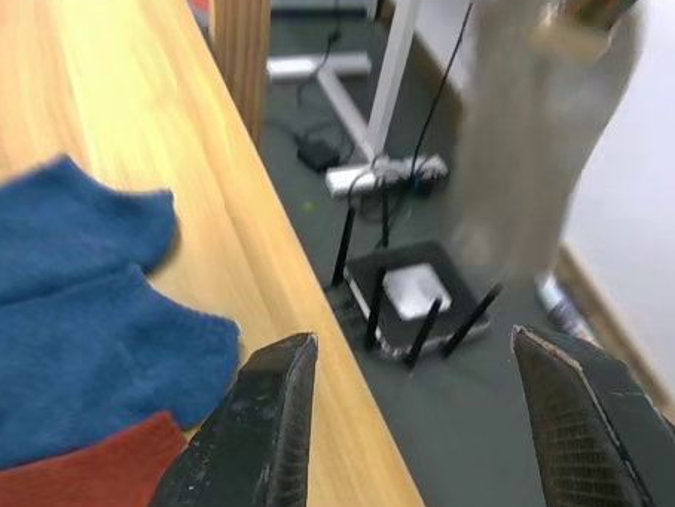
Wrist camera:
estimated depth of the spot at x=217, y=84 (centimetres): 46.0
nearer item, the spot at x=165, y=492 vs the spot at x=43, y=329: spot at x=165, y=492
distance from camera to the spot at x=39, y=240 (centimetres): 31.8
further back: the spot at x=188, y=277 or the spot at x=608, y=299: spot at x=608, y=299
the spot at x=461, y=321 camera distance (centimetres): 106.5
3D distance between the spot at x=39, y=240 and the spot at x=165, y=492 (centimetres): 29.3
